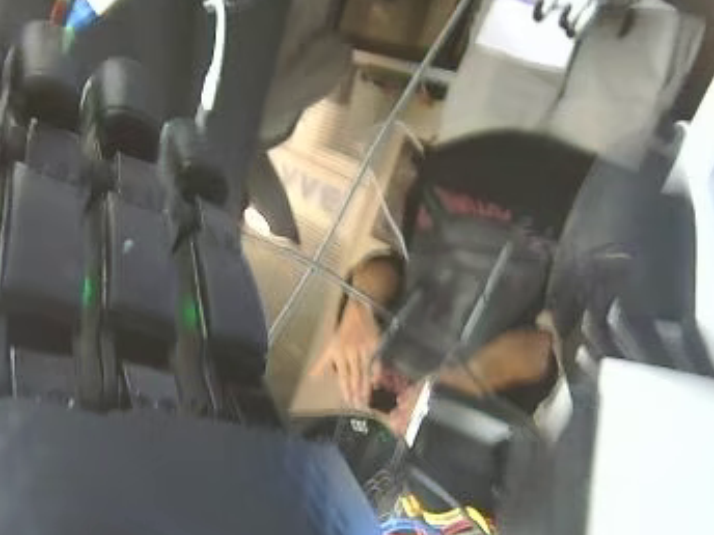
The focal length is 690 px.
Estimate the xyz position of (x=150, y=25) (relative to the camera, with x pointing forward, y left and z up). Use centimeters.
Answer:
(91.7, 26.5, 30.6)

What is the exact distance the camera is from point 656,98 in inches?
53.13

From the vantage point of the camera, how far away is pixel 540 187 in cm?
140.5

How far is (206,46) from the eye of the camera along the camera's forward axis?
96.5 cm

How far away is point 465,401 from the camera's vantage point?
0.580 metres

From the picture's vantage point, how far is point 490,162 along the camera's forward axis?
1430 millimetres

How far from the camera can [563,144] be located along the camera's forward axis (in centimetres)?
141.0

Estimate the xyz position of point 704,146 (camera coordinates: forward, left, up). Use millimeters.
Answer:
(492, -221, 75)

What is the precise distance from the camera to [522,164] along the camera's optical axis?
141.8 cm

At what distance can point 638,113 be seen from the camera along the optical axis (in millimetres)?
1365

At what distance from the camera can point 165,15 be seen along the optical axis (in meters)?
0.922
